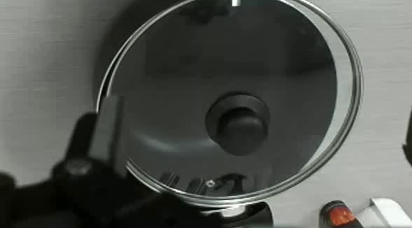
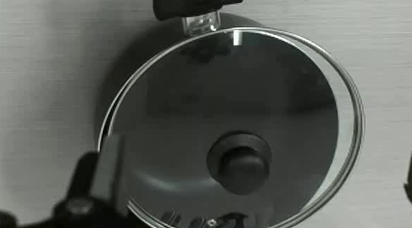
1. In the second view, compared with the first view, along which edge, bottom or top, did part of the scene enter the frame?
top
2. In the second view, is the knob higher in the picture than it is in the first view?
no
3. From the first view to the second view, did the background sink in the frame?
yes
